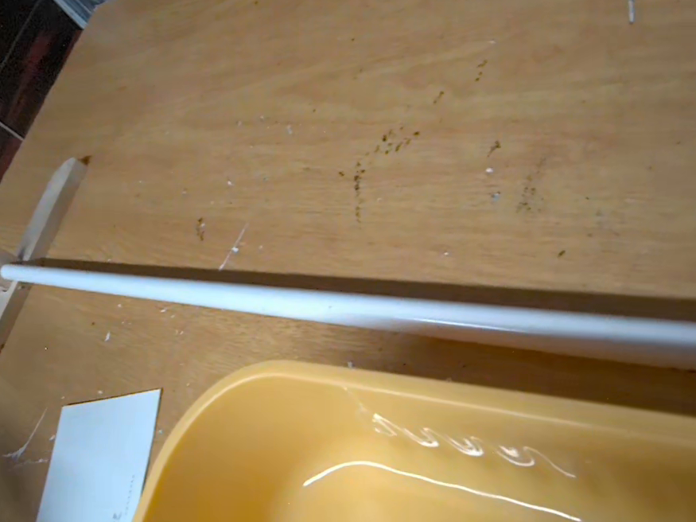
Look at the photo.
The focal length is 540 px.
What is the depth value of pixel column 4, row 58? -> 68.5 cm
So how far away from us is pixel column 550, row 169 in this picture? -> 22.9 cm
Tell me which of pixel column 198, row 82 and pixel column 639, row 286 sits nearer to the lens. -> Pixel column 639, row 286
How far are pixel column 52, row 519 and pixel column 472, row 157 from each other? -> 29.6 cm
